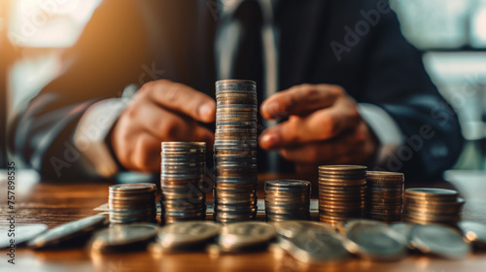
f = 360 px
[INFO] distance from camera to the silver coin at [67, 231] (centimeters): 12.4
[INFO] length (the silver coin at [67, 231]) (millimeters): 28
